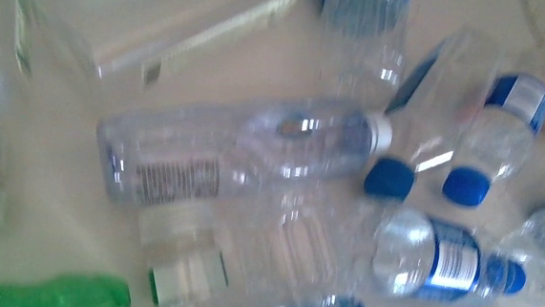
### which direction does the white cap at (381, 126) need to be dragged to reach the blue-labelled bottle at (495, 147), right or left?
right

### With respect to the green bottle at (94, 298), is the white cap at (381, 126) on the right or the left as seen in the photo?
right

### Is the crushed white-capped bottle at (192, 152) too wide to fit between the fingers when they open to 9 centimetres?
no

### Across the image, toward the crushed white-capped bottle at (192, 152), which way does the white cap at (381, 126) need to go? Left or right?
left

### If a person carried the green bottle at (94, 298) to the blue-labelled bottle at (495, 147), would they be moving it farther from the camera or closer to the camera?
farther

